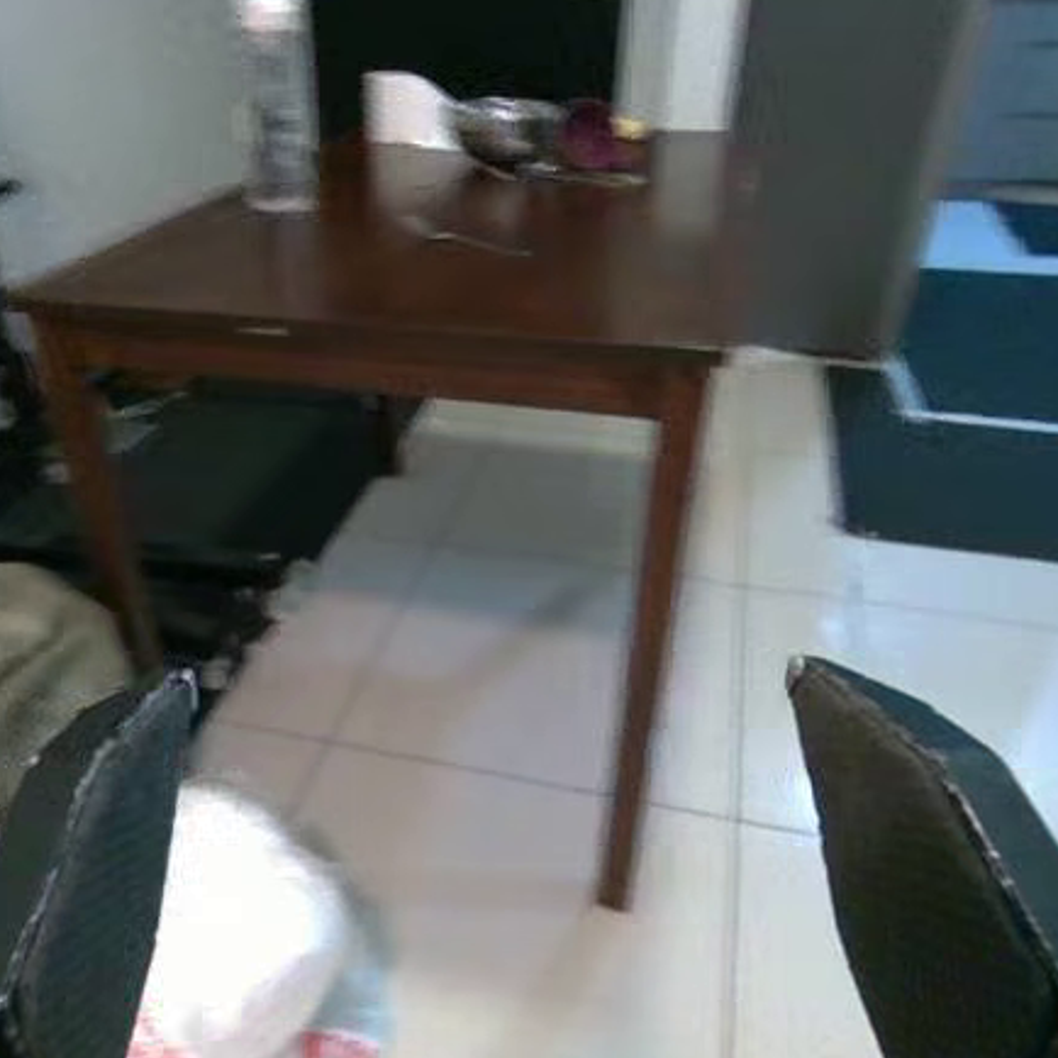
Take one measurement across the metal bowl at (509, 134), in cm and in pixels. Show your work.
True span ~ 13.6 cm
Edge pixels: (457, 134), (557, 134)
Span in pixels = 557 - 457 = 100 px
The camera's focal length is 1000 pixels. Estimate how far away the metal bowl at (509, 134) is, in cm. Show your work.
Depth = focal length * true span / span in pixels = 1000 * 13.6 / 100 = 136.0 cm
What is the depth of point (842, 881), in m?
0.10
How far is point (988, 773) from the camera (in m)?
0.08
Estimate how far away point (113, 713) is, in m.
0.10
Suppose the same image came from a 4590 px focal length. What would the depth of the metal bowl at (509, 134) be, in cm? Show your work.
Depth = focal length * true span / span in pixels = 4590 * 13.6 / 100 = 624.2 cm
